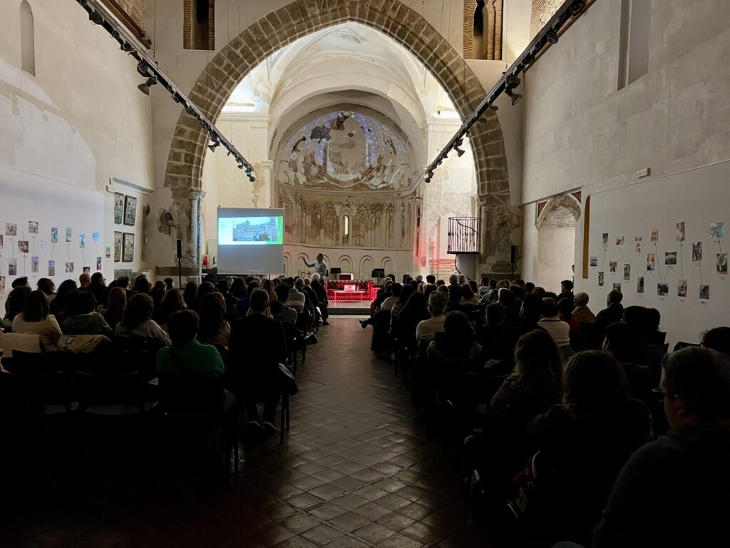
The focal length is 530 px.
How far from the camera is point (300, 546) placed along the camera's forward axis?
2807 millimetres

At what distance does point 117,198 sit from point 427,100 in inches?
477

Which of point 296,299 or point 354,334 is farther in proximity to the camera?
point 354,334

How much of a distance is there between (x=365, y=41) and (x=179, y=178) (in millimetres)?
9750

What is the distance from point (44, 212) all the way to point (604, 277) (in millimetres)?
9033

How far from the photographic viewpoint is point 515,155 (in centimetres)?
1383

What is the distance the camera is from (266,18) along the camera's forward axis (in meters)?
13.7

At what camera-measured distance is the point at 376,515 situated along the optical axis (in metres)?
3.18

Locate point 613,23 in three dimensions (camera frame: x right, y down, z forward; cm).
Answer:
(408, -412, 870)

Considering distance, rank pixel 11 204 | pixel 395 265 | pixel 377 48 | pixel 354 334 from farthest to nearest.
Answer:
1. pixel 395 265
2. pixel 377 48
3. pixel 354 334
4. pixel 11 204

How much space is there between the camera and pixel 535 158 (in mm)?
12656

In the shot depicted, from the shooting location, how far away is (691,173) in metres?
6.43

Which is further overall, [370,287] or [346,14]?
[370,287]

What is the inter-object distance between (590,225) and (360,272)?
18.8 m

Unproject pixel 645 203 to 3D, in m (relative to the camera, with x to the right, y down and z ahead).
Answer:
(3.97, -1.00, 7.49)

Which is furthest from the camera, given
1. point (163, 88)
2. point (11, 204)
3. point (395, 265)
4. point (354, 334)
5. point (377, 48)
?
point (395, 265)

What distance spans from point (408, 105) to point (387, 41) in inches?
130

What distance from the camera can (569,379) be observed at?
1995mm

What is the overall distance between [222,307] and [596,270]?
21.6 feet

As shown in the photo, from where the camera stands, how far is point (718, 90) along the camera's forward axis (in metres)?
5.95

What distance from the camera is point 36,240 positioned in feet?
26.7

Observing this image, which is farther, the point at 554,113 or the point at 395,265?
the point at 395,265

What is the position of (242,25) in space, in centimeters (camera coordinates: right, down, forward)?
(-317, -644, 1371)
